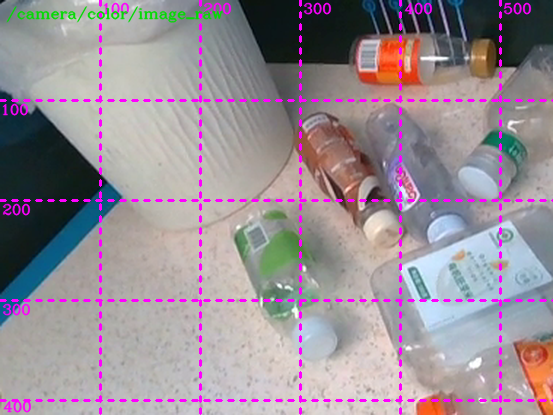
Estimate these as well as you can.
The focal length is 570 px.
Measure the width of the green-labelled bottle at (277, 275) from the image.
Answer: roughly 5.2 cm
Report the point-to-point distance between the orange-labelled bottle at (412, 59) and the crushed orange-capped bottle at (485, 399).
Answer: roughly 39.2 cm
